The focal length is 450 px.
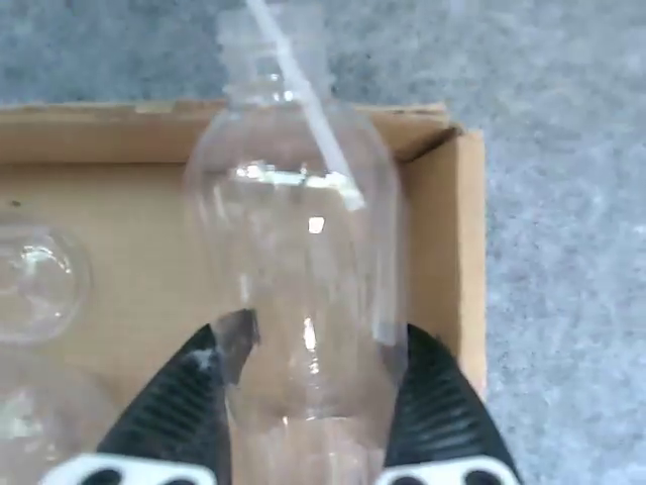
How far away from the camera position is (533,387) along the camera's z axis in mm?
139

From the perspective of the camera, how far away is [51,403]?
14.3 cm

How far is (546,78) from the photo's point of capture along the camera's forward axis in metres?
0.135

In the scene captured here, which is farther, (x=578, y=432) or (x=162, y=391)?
(x=578, y=432)

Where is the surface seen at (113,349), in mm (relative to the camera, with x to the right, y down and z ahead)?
(-69, 33, 142)

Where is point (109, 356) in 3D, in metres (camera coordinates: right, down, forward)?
(-0.070, 0.035, 0.142)

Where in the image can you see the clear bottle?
[304, 223]

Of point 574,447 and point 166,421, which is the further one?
point 574,447

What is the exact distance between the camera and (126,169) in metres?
0.138

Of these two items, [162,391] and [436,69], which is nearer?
[162,391]

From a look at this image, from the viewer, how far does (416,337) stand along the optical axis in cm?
12.7

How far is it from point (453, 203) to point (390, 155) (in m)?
0.033

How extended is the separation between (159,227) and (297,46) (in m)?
0.070

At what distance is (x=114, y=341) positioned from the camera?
0.464 ft

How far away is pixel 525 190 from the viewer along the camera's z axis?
137 mm

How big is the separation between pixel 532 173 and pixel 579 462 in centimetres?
9.0

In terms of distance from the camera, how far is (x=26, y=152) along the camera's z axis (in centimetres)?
12.9

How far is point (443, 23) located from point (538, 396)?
0.116 meters
